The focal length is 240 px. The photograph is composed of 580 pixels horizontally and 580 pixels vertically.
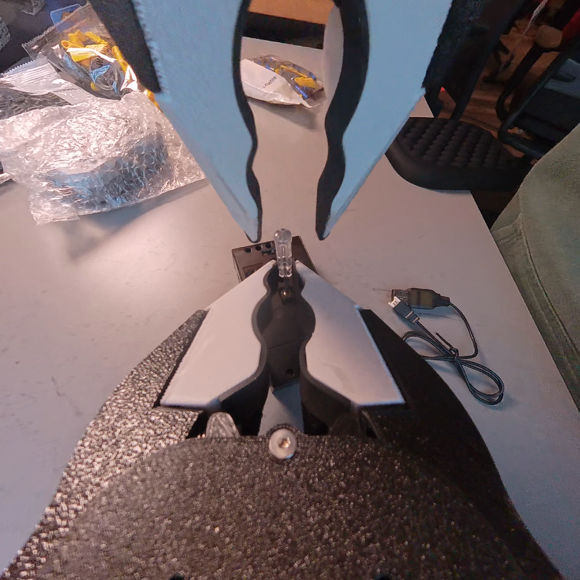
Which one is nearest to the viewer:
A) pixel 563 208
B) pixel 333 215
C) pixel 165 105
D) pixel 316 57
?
pixel 165 105

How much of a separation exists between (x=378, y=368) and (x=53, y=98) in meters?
0.392

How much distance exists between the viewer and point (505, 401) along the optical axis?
174 millimetres

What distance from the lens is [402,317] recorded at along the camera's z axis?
0.652 ft

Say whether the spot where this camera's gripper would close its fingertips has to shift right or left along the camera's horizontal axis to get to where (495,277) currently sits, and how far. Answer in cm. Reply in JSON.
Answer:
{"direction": "right", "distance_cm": 19.5}

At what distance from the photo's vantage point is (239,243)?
0.217m

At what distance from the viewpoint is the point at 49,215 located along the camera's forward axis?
179mm

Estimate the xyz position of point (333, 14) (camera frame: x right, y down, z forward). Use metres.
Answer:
(0.015, -0.099, 0.087)

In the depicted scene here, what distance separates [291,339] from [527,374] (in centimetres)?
18.6

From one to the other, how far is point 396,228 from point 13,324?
317 millimetres

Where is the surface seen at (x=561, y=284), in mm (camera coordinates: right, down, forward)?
(212, -4, 190)

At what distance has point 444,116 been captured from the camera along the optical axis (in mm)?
1934

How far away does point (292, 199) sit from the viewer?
9.93 inches

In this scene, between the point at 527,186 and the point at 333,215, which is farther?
the point at 527,186

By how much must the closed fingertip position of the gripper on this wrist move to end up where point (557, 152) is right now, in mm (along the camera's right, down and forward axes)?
(230, -104, 57)

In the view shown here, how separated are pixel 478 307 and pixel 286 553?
0.787ft

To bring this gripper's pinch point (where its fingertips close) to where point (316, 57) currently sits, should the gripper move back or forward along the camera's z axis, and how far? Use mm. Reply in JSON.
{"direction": "forward", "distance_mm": 281}

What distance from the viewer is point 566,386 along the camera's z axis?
0.186 m

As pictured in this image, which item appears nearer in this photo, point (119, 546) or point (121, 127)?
point (119, 546)

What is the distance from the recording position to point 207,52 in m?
0.056

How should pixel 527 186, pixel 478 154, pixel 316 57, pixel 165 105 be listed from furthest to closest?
pixel 316 57 → pixel 478 154 → pixel 527 186 → pixel 165 105

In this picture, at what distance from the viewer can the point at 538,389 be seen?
0.593 ft

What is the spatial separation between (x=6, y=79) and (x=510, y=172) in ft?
1.941

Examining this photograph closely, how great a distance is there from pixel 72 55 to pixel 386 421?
17.76 inches

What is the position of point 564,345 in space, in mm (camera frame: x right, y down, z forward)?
(211, 42, 188)

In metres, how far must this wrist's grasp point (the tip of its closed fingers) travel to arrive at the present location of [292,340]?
0.047

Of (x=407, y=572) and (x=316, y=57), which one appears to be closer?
(x=407, y=572)
